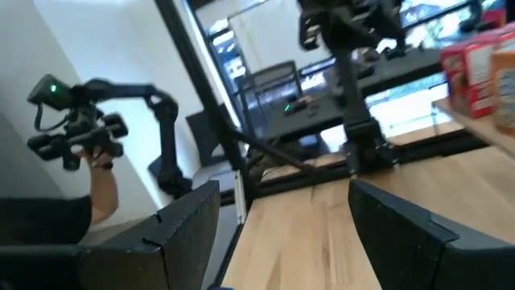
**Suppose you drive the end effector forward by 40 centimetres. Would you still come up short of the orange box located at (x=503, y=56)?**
no

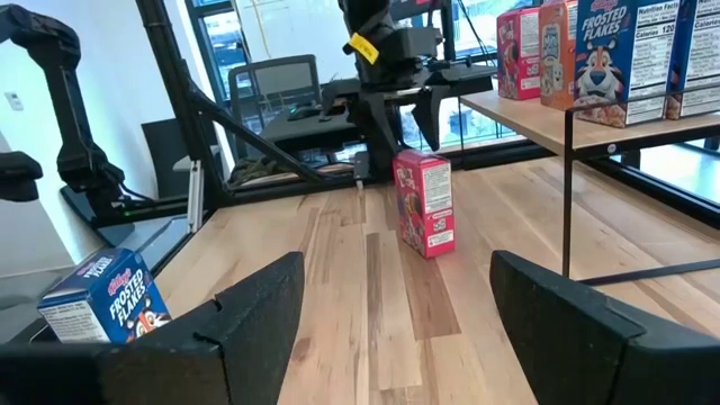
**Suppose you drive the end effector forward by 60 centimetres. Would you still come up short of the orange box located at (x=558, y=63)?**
no

